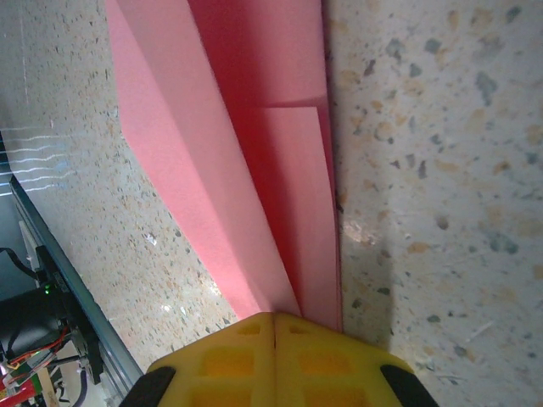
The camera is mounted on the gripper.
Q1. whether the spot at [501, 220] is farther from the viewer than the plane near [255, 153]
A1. no

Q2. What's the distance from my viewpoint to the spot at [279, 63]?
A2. 6.7 cm.

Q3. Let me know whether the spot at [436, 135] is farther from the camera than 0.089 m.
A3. no

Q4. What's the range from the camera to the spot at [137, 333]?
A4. 20.8 cm.

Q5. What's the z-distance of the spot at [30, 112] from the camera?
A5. Depth: 27.7 cm.

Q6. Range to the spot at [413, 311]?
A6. Around 6.2 cm.

